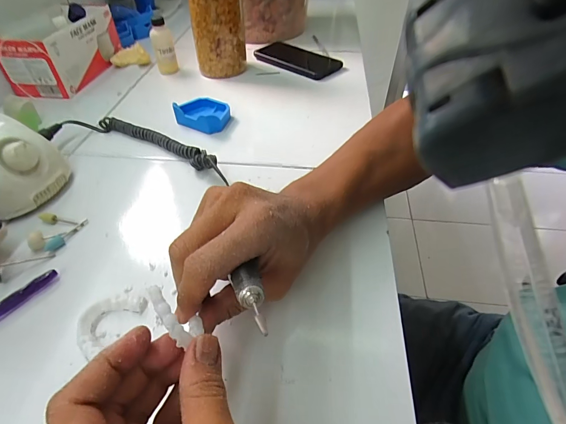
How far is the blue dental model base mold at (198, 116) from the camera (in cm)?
47.8
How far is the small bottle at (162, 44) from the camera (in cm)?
58.0
